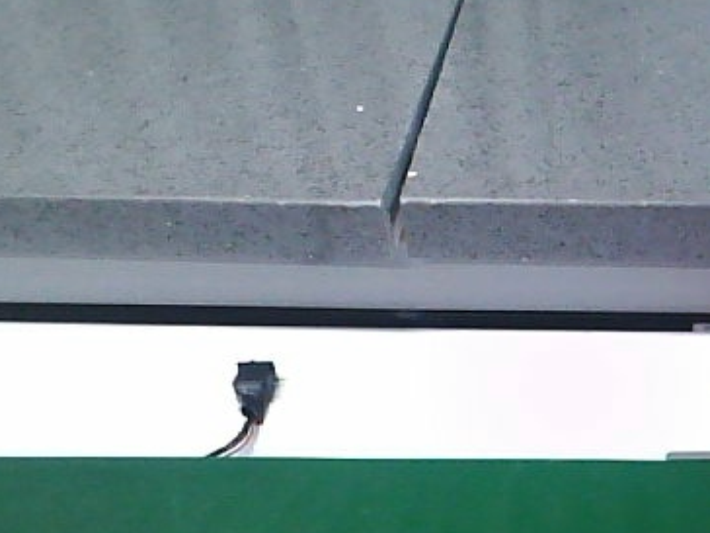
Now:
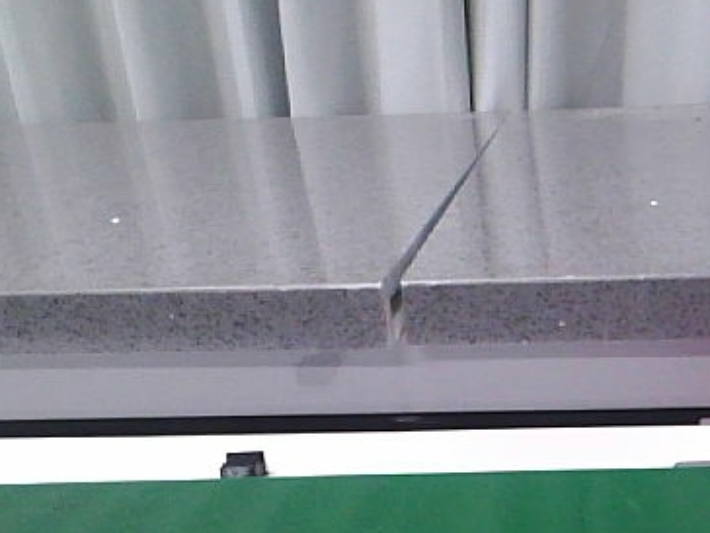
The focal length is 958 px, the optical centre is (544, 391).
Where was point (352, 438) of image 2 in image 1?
[355, 336]
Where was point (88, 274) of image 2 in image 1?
[77, 167]
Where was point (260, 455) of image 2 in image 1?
[270, 366]
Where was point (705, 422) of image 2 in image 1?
[698, 328]
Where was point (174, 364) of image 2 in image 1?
[175, 262]
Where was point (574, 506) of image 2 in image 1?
[573, 505]
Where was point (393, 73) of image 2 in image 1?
out of view
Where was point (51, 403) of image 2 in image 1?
[56, 291]
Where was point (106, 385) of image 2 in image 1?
[109, 278]
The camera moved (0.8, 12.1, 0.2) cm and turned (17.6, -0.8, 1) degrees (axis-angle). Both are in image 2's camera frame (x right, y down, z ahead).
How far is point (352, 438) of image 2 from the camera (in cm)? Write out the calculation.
In image 1: (355, 336)
Lens distortion: small
With the camera's turn undone = (355, 336) rotated by (-17.6, 0.8, -1) degrees = (365, 639)
Disparity in y = 639 - 438 = 201 px
Pixels from centre = 639 - 391 = 248 px
Depth = (focal length × move down - pixels from centre × move ahead) / disparity = (958 × 12.1 - 248 × 0.2) / 201 = (11591.8 - 49.6) / 201 = 11542.2 / 201 = 57.4 cm
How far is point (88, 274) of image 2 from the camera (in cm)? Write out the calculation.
In image 1: (77, 167)
Lens distortion: small
With the camera's turn undone = (77, 167) rotated by (-17.6, 0.8, -1) degrees = (102, 474)
Disparity in y = 474 - 274 = 200 px
Pixels from centre = 474 - 391 = 83 px
Depth = (focal length × move down - pixels from centre × move ahead) / disparity = (958 × 12.1 - 83 × 0.2) / 200 = (11591.8 - 16.6) / 200 = 11575.2 / 200 = 57.9 cm
